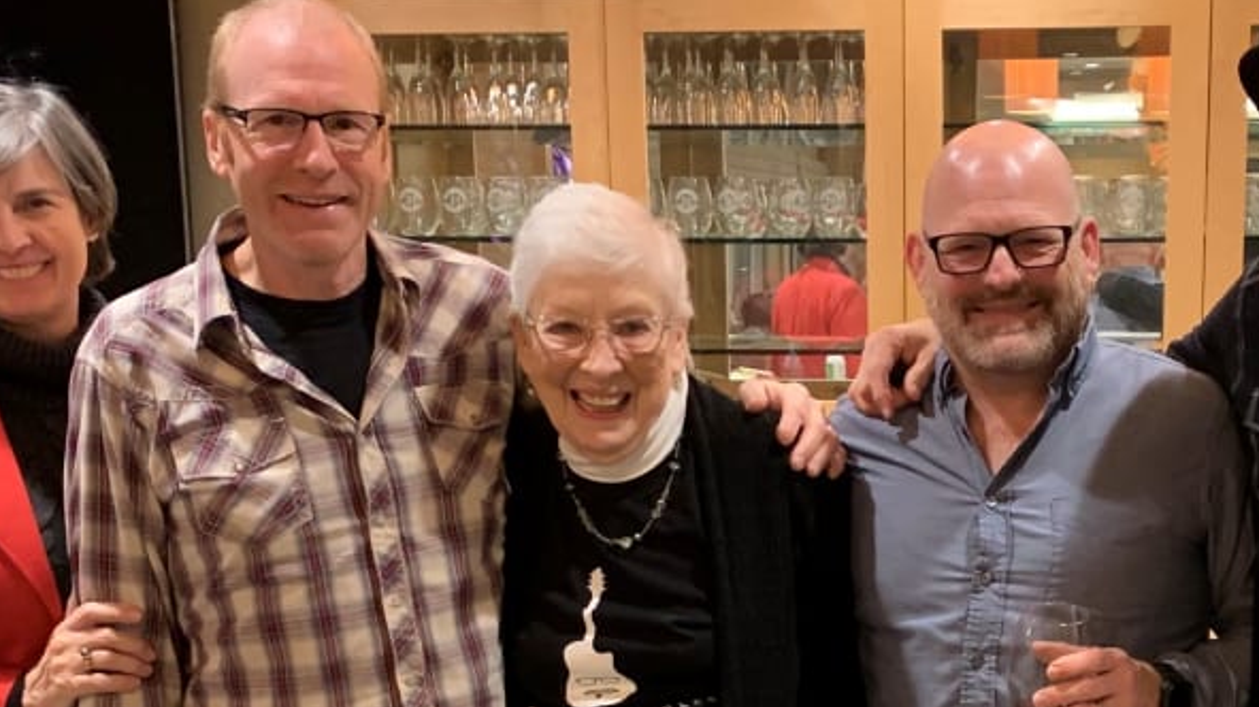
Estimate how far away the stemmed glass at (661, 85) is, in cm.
409.6
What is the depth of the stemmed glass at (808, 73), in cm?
408.6
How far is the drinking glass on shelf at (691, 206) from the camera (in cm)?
421.9
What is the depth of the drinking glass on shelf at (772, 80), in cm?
410.2
